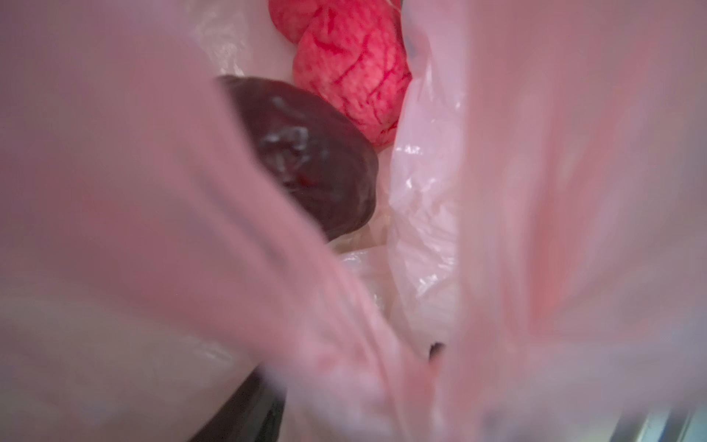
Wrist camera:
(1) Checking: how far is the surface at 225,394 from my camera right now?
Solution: 11.4 centimetres.
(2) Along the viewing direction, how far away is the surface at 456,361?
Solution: 13.4 centimetres.
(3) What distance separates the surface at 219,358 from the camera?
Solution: 11.8 centimetres.
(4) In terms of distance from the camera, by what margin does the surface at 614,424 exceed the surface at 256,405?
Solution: 6.1 centimetres.
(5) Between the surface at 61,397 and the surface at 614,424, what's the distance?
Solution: 26.5 centimetres.
